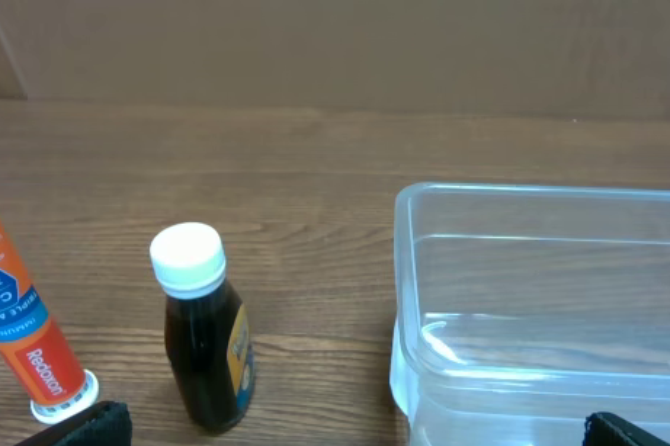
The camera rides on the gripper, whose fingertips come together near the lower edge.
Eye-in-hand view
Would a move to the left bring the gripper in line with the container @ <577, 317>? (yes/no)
No

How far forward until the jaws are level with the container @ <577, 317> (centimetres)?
Close to 20.4 centimetres.

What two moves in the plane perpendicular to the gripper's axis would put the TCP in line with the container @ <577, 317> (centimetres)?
You'd move 15.3 centimetres right and 10.4 centimetres down.

